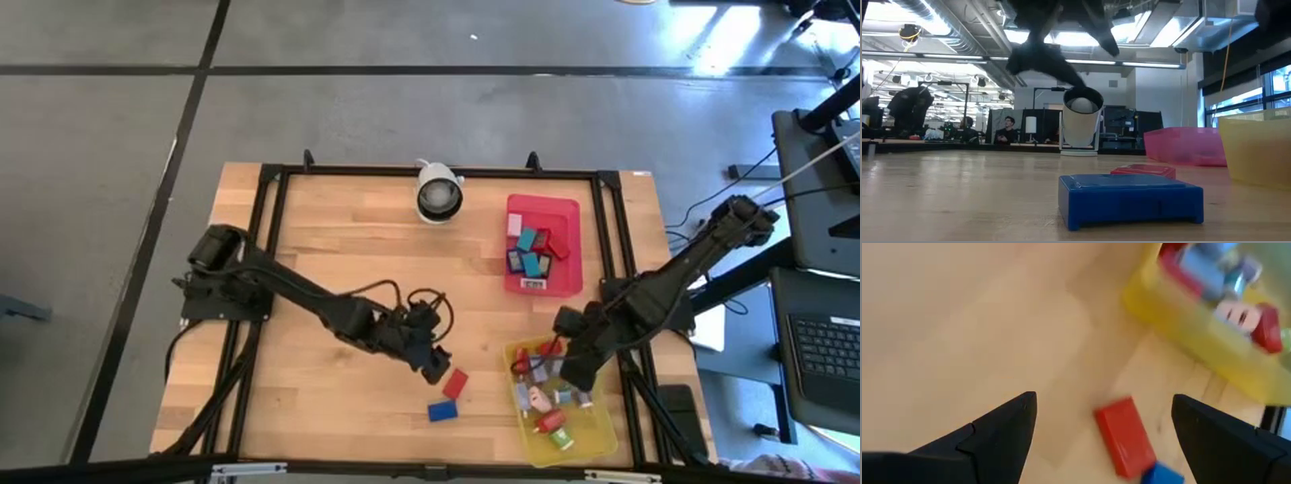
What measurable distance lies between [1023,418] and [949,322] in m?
0.147

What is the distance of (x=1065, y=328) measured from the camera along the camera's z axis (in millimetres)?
239

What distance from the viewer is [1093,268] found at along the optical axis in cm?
27.0

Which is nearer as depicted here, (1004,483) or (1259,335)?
(1004,483)

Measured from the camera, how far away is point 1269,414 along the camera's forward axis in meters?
0.319

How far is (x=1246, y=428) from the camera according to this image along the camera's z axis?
73 millimetres

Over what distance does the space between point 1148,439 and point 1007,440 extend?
197 mm

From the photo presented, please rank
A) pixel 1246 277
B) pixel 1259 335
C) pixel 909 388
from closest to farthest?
pixel 909 388 → pixel 1259 335 → pixel 1246 277

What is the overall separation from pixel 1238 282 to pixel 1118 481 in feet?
0.854

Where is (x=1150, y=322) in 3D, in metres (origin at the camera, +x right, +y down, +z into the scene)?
(0.078, -0.044, 0.270)

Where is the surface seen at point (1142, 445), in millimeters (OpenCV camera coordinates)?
(57, 71, 222)

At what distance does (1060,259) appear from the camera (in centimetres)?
25.7

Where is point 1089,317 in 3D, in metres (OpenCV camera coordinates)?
(0.013, -0.046, 0.253)

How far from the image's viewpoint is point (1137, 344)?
268 millimetres

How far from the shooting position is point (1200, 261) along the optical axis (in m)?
0.269

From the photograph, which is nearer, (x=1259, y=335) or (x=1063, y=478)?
(x=1063, y=478)

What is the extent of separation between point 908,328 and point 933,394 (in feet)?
0.174

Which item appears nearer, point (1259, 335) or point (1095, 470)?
point (1095, 470)

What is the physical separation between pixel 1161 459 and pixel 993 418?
0.210m

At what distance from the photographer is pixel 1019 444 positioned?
8.7 cm

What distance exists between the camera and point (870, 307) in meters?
0.183

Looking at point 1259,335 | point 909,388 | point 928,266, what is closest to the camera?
point 909,388

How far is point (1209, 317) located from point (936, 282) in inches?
9.20
